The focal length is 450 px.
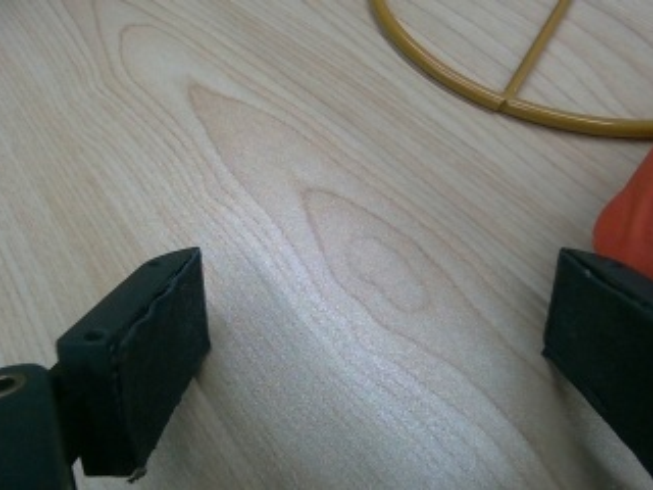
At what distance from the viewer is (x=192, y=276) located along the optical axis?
0.277 feet

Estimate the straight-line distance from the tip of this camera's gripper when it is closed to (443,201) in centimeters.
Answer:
2.8

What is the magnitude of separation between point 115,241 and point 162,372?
5.8 cm

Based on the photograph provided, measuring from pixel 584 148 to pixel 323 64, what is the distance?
3.37 inches

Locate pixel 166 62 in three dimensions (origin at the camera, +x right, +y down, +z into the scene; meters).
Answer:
(-0.054, -0.062, 0.151)

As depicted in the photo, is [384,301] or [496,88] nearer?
[384,301]

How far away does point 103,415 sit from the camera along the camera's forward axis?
6.2 cm

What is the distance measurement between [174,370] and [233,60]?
0.369 feet

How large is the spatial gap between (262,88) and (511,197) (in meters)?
0.084

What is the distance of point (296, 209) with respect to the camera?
0.120 metres

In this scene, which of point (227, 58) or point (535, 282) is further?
point (227, 58)

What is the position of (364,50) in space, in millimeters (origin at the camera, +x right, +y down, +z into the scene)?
(13, -67, 151)

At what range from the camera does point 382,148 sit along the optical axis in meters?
0.130

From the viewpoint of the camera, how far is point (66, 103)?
144mm

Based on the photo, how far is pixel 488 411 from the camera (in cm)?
9.3

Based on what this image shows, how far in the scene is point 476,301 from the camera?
0.105 m

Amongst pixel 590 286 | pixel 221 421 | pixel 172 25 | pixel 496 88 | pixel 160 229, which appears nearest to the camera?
pixel 590 286

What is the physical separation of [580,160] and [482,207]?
0.114ft

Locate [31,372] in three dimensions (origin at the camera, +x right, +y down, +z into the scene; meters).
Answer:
(-0.041, 0.018, 0.062)

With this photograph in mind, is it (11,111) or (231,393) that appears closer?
(231,393)

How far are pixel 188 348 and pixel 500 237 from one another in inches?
3.15

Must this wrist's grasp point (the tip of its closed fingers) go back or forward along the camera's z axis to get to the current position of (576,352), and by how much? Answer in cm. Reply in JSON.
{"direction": "back", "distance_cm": 3.4}

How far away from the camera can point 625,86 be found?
0.455 feet

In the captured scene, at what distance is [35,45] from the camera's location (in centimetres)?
15.8

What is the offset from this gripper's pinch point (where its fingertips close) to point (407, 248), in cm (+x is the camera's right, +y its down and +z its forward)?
(0.9, -0.6, 0.1)

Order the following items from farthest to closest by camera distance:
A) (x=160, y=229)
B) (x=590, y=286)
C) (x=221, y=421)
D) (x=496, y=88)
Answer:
1. (x=496, y=88)
2. (x=160, y=229)
3. (x=221, y=421)
4. (x=590, y=286)

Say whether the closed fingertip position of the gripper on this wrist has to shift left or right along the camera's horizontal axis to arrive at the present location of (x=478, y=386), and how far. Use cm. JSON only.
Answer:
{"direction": "right", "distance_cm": 2.1}
